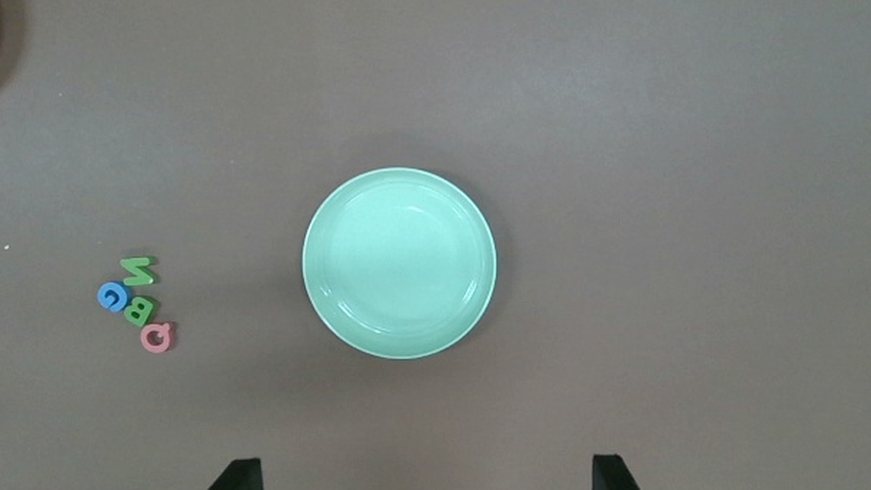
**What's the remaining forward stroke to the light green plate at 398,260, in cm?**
43.3cm along the approach axis.

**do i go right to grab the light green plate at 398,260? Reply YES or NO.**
NO

